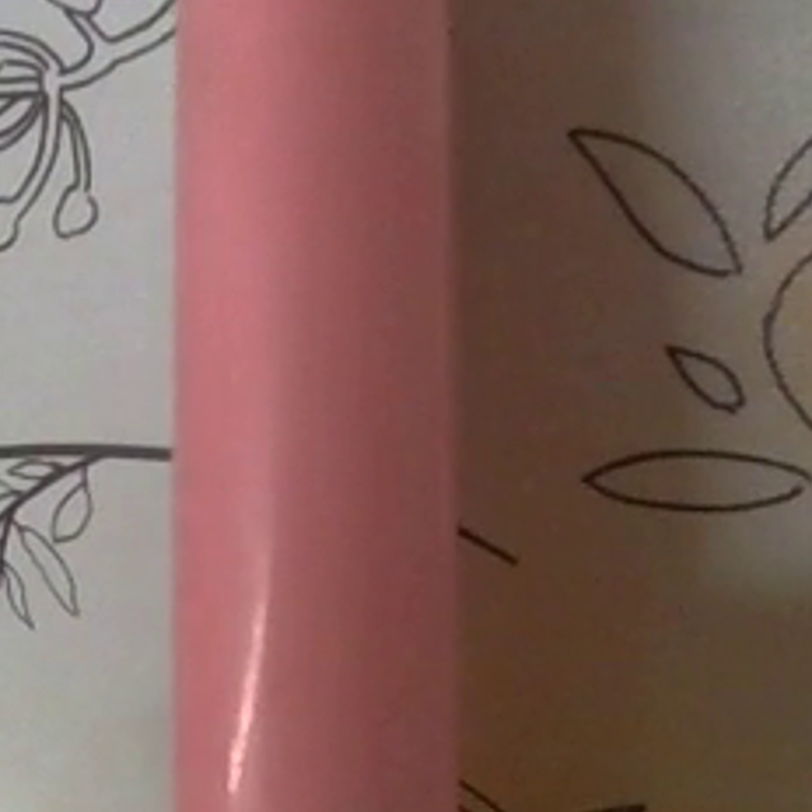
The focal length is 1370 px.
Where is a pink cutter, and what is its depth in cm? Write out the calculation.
Location: (313, 299)
Edge pixels: (176, 437), (453, 437)
Size in the image = 453 - 176 = 277 px
Physical size ≈ 1.2 cm
Depth = focal length * physical size / size in the image = 1370 * 1.2 / 277 = 5.9 cm
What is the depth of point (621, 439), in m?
0.073
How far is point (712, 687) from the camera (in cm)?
7.4
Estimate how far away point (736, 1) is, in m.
0.064
